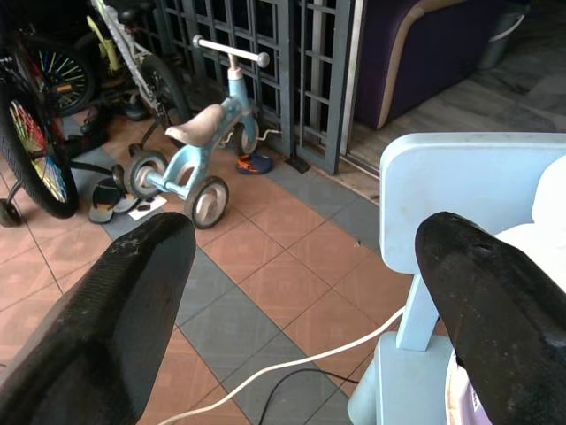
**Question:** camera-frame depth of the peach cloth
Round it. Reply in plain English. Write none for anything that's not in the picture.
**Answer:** none

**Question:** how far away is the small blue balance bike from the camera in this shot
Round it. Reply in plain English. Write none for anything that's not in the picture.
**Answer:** 115cm, roughly.

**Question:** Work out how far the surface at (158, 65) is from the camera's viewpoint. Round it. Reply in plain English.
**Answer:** Somewhere near 127cm.

